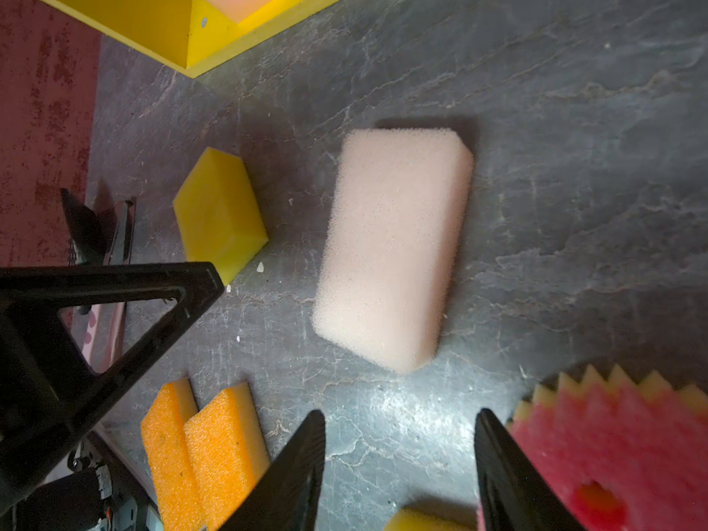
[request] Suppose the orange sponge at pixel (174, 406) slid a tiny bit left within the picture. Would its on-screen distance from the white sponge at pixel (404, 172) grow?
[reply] yes
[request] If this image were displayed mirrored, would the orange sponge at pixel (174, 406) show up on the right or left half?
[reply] right
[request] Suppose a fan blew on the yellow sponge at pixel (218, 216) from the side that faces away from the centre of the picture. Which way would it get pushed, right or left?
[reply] right
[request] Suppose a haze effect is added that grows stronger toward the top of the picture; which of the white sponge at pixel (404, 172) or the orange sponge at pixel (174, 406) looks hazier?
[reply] the white sponge
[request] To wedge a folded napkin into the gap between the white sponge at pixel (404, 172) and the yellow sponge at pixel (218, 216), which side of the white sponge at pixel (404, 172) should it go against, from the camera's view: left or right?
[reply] left
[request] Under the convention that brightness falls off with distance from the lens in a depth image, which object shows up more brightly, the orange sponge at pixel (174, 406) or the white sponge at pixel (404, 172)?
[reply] the white sponge
